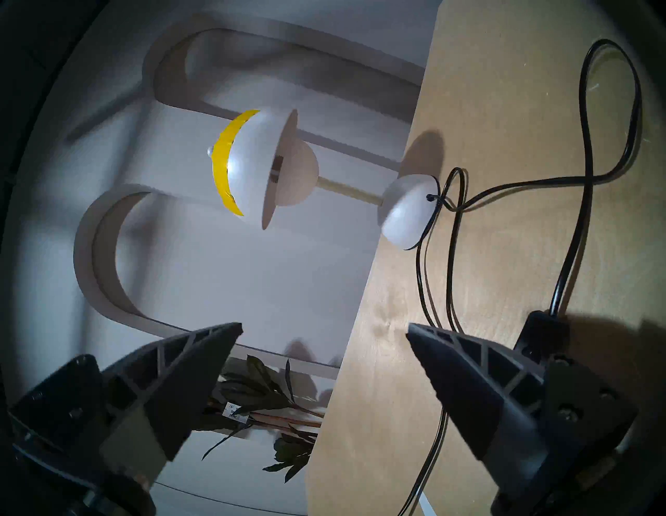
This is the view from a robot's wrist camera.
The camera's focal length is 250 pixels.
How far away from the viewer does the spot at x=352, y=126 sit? ~1.69 metres
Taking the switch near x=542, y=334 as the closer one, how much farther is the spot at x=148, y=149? ~1.19 metres
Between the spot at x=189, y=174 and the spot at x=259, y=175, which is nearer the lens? the spot at x=259, y=175
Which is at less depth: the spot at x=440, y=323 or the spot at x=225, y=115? the spot at x=440, y=323
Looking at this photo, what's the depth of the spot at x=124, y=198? ~1.46 metres
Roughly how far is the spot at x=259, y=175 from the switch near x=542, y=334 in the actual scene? ~0.29 metres
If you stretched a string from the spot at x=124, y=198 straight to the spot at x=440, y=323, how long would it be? ~1.93 metres
